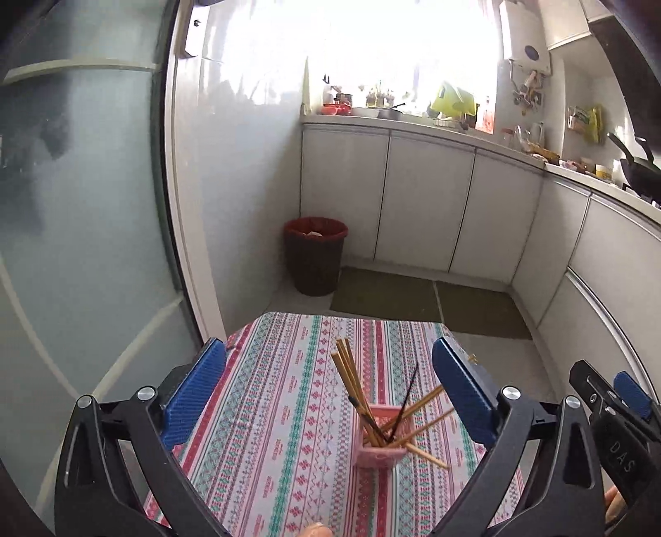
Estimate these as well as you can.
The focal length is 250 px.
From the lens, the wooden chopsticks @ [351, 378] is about 285 mm away.
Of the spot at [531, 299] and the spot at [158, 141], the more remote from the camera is the spot at [531, 299].
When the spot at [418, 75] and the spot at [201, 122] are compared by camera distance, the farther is the spot at [418, 75].
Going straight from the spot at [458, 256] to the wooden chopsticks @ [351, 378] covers 1107 mm.
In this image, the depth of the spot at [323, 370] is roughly 490 mm.
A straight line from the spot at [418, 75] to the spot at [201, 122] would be 1540 mm long.
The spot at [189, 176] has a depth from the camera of 332 mm.
